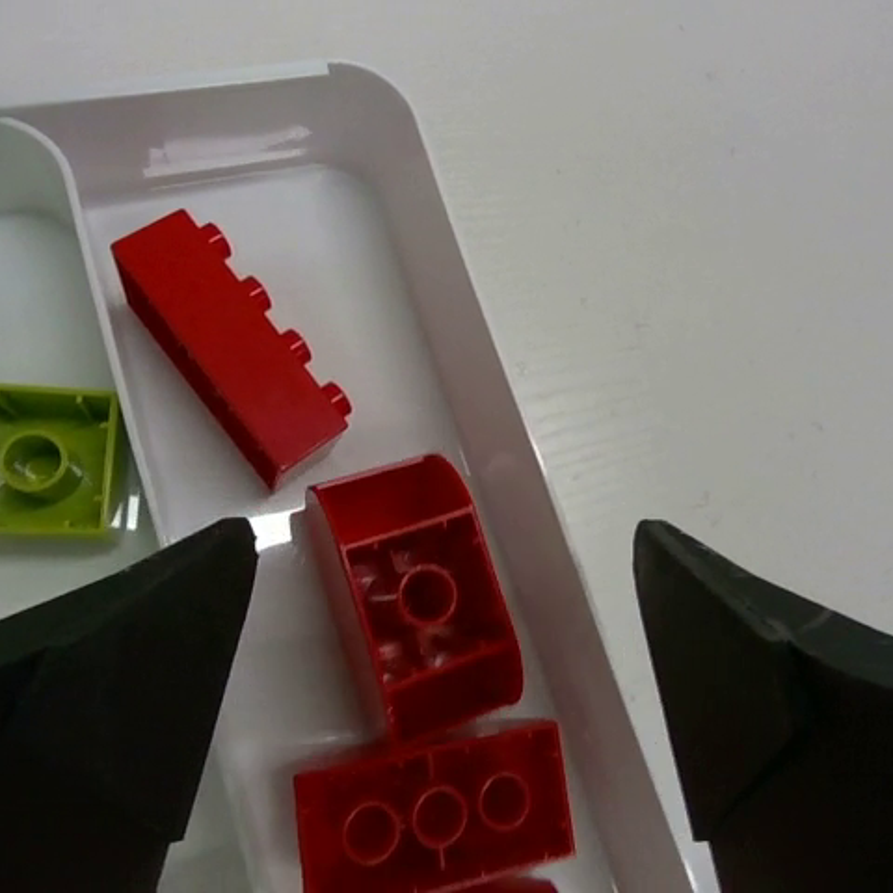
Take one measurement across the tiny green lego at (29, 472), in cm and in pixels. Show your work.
Real size: about 3.1 cm
Edge pixels: (26, 534), (35, 387)
Size in the image = sqrt((35 - 26)^2 + (534 - 387)^2) = 147 px
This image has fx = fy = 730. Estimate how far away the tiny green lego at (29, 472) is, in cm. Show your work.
Depth = focal length * real size / size in the image = 730 * 3.1 / 147 = 15.4 cm
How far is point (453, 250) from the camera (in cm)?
17.8
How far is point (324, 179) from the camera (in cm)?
21.1
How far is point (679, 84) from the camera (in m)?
0.271
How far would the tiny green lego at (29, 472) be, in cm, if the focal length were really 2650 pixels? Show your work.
Depth = focal length * real size / size in the image = 2650 * 3.1 / 147 = 55.9 cm
